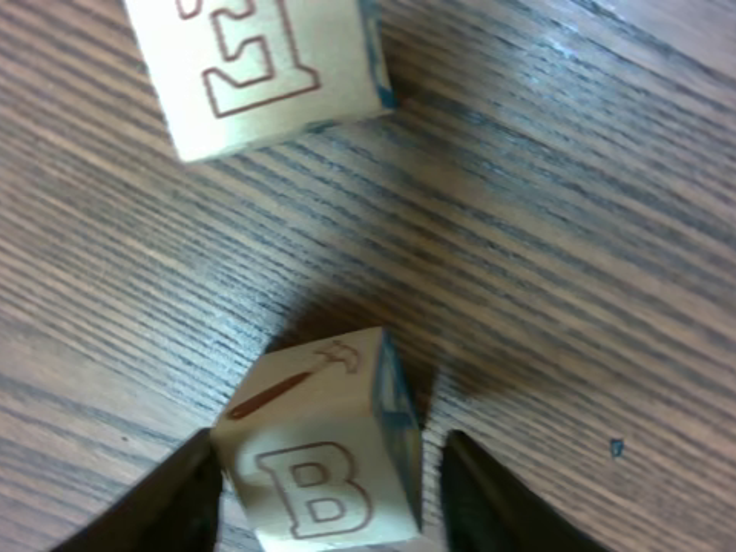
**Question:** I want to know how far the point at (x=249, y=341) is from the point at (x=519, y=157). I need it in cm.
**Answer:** 6.8 cm

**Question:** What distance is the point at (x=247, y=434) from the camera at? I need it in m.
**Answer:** Close to 0.082 m.

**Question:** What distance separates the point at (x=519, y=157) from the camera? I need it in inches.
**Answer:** Its depth is about 3.7 in.

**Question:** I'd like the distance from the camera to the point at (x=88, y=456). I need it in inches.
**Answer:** Maybe 5.1 in.

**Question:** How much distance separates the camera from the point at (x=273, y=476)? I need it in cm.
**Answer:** 8.4 cm, roughly.

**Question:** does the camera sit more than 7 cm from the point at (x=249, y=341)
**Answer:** yes

